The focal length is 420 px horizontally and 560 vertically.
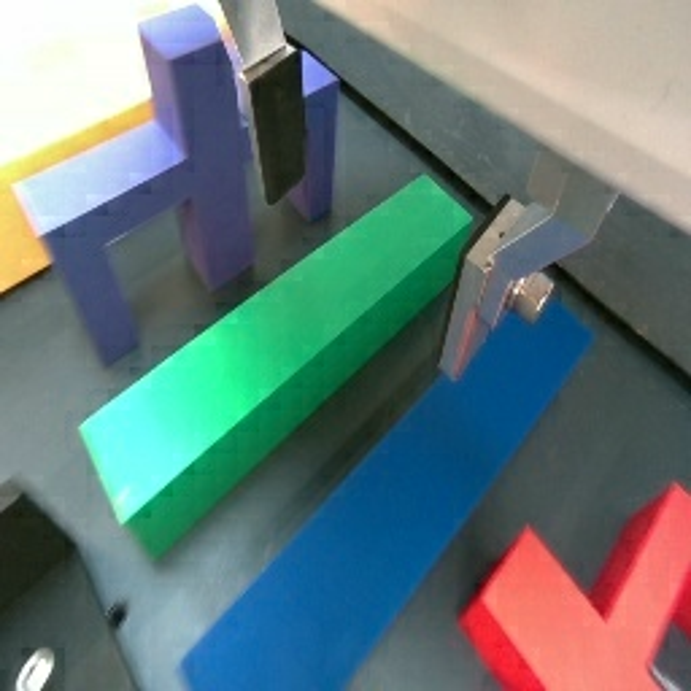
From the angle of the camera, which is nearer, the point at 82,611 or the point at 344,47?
the point at 82,611

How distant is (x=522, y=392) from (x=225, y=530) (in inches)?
5.33

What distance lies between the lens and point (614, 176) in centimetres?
6.3

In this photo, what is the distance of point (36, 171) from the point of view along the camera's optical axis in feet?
0.681

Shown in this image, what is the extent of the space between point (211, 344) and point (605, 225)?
230 mm

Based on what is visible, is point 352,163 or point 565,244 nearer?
point 565,244

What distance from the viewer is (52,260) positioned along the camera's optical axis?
0.553ft

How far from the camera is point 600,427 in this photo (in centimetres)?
21.9

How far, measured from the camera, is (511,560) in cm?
15.5

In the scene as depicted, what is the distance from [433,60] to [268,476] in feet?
0.504

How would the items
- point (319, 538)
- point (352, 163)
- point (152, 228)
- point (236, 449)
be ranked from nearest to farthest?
point (319, 538), point (236, 449), point (152, 228), point (352, 163)

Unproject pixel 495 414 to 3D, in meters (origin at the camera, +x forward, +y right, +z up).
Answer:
(0.175, 0.065, -0.022)

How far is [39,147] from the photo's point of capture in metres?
0.205

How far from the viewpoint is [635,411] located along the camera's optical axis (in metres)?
0.226

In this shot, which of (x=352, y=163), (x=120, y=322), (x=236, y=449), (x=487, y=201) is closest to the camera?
(x=236, y=449)

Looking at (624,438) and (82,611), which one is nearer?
(82,611)

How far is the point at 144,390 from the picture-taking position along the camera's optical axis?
167mm

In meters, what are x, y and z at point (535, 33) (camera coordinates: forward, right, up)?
(0.061, 0.029, 0.034)

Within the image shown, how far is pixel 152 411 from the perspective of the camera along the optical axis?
0.163m

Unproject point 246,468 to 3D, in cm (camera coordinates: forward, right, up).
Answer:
(19.1, -4.1, -4.2)

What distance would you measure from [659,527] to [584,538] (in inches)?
1.29

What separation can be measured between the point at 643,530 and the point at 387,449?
0.110 meters

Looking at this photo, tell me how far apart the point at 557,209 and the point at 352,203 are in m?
0.201
